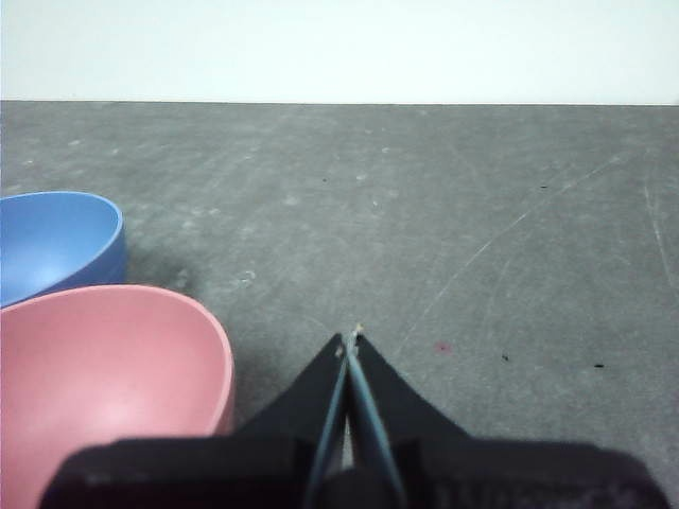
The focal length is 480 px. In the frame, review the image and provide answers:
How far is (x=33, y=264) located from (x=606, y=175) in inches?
20.74

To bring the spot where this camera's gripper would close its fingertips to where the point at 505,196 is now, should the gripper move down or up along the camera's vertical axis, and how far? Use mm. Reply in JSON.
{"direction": "up", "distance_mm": 81}

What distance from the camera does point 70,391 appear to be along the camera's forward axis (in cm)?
25.0

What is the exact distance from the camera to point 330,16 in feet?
2.319

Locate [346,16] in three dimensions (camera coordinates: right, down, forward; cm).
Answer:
(-0.2, -34.7, 70.3)

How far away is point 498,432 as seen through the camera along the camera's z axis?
250 mm

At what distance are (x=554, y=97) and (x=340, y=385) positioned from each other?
0.737 m

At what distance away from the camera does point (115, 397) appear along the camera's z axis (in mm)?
254

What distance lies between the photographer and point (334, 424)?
9.9cm

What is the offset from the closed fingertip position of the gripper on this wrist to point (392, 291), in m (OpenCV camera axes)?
(0.033, 0.002, 0.219)

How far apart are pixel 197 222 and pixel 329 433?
1.289 feet

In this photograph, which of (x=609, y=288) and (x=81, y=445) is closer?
(x=81, y=445)

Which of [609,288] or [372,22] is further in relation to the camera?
[372,22]

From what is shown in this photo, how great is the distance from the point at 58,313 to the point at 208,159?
0.371 m

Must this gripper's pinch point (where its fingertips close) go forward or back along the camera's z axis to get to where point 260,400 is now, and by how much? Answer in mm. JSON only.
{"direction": "forward", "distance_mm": 140}

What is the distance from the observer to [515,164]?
53.4cm

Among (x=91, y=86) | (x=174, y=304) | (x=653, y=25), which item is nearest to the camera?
(x=174, y=304)

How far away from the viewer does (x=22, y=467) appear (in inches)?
9.00

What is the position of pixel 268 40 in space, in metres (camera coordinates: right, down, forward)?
(-0.122, -0.327, 0.738)

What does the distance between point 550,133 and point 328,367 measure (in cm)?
59.6

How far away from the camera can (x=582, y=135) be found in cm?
59.9

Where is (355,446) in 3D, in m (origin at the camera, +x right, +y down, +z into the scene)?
(0.002, 0.043, 0.107)

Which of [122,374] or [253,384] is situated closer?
[122,374]

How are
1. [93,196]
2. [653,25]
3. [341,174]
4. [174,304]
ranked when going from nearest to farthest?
[174,304] → [93,196] → [341,174] → [653,25]

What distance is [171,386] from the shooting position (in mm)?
247

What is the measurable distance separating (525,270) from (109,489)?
0.352 m

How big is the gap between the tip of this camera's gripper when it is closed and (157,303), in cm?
14.5
